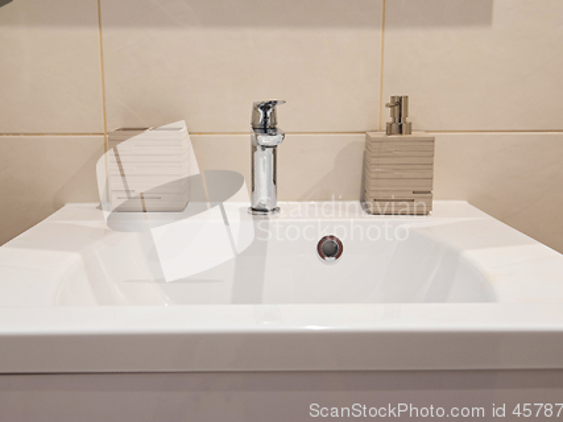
width of the soap dispenser? Report lengths in inches. Just the number. -> 3.7
How long is the soap dispenser in actual size? Report lengths in inches. Just the number. -> 6.3
In the real world, how long is the faucet spout? Report lengths in inches. Just the number. -> 5.9
Compute the depth of the faucet spout in camera coordinates. Report lengths in inches. Just the number. -> 37.5
